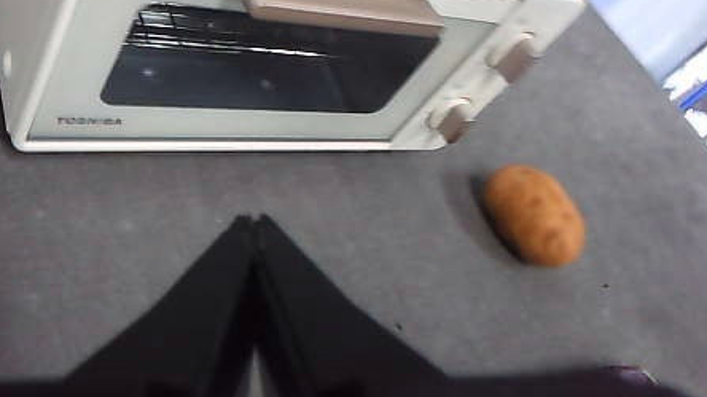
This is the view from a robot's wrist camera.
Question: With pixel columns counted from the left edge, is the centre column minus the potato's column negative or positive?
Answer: Negative

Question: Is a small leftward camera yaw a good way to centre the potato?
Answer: No

